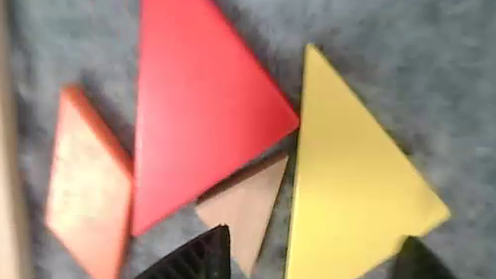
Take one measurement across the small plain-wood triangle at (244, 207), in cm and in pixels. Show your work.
Real size ≈ 2.2 cm
Edges: (209, 196), (271, 216)
Apparent size = √((271 − 209)² + (216 − 196)²) = 65 px
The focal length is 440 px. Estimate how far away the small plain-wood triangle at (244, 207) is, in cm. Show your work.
Depth = focal length × real size / apparent size = 440 × 2.2 / 65 = 14.9 cm
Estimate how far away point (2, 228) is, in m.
0.147
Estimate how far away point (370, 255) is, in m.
0.146
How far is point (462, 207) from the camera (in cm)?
14.5
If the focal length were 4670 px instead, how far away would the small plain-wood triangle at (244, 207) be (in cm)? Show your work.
Depth = focal length × real size / apparent size = 4670 × 2.2 / 65 = 158.1 cm
